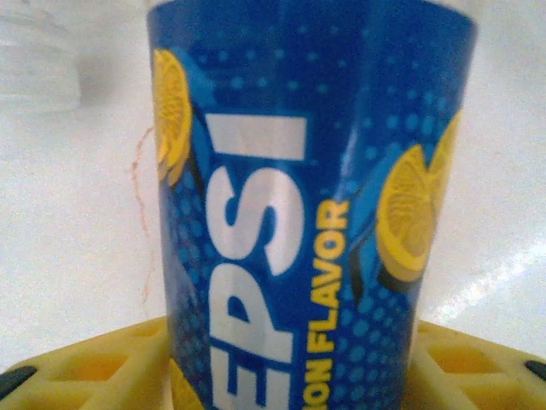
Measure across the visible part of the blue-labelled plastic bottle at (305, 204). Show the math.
Real size ≈ 5.2 cm
Edges: (159, 204), (441, 204)
Apparent size = 441 − 159 = 282 px
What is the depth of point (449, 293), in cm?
10.9
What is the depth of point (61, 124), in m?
0.117
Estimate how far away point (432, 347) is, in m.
0.070
